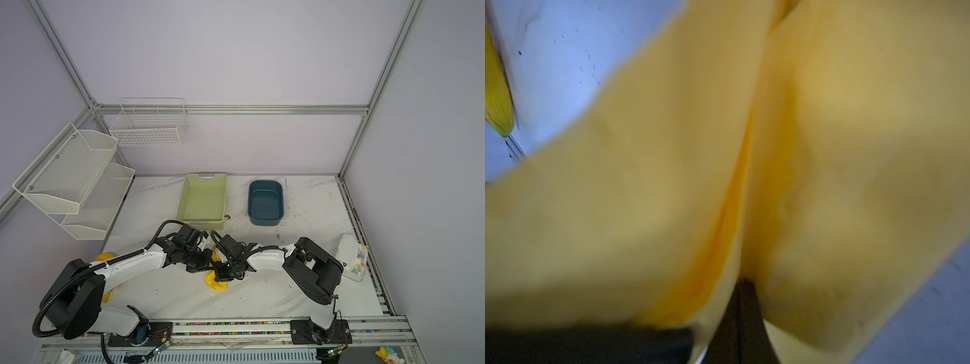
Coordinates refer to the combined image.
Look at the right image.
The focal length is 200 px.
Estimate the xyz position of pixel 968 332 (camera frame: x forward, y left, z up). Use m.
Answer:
(0.051, -0.063, -0.036)

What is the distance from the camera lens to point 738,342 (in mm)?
65

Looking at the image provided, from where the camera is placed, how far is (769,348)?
0.200 ft

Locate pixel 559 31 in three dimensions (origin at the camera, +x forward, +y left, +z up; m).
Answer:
(0.145, 0.116, 0.099)

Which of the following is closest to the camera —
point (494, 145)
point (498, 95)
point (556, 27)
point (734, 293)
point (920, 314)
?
point (920, 314)

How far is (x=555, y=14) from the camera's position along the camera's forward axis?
142 mm

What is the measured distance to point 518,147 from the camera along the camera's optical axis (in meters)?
0.359

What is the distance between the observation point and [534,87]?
0.218m

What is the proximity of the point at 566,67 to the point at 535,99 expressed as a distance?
4.38 inches

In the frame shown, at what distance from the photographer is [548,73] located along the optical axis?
0.593ft

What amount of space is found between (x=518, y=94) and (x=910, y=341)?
408mm

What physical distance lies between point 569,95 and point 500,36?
185mm

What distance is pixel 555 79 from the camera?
0.175m

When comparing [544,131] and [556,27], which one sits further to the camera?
[544,131]

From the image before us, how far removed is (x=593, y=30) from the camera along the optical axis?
0.118 m

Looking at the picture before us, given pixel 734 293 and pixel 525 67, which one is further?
pixel 525 67

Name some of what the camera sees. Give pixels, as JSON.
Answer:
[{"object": "paper napkin", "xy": [827, 158]}]
